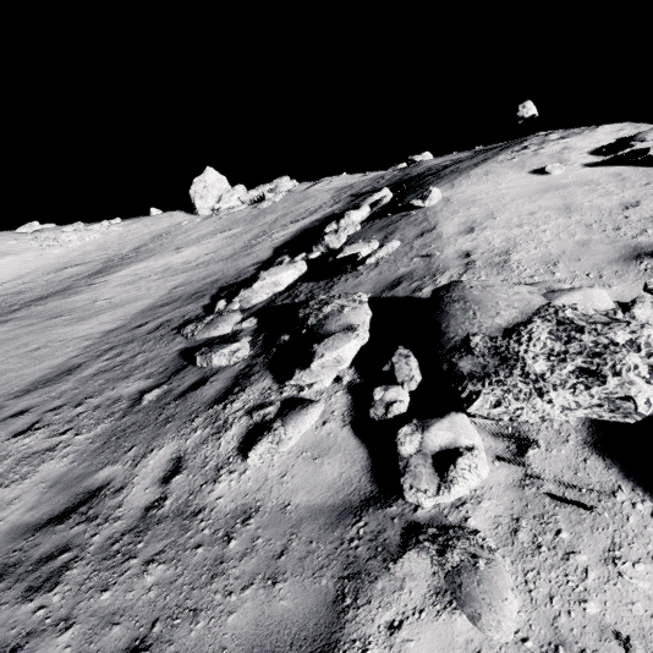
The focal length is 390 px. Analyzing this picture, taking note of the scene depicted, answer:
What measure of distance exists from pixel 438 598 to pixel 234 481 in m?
2.62

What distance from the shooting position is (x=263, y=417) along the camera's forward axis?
17.0ft

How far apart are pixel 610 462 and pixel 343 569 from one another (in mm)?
2636

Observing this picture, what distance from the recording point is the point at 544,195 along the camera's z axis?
953 cm

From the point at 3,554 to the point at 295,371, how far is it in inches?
161

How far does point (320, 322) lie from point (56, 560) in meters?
4.47

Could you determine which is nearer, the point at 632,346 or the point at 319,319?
the point at 632,346

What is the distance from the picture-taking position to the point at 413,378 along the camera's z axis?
463cm

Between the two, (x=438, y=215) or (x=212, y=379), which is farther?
(x=438, y=215)

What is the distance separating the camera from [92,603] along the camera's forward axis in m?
3.58

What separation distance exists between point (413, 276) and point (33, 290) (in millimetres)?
22291

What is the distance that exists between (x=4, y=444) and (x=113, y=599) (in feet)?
16.1

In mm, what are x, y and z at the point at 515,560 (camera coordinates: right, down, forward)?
(1500, 1860, 2956)

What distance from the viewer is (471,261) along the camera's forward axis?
7040 millimetres

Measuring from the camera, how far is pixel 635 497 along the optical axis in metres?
3.17

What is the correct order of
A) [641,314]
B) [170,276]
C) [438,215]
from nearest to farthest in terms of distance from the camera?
1. [641,314]
2. [438,215]
3. [170,276]

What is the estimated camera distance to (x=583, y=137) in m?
13.1

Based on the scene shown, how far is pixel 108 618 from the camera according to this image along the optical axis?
11.1 ft

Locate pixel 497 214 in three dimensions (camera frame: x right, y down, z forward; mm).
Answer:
(3878, -2513, 8971)

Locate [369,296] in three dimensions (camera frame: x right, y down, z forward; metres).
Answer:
(0.82, -0.54, 7.32)

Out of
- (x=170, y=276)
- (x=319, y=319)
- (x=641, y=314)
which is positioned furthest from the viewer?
(x=170, y=276)

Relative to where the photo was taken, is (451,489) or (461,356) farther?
(461,356)

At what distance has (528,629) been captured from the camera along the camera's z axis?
254cm
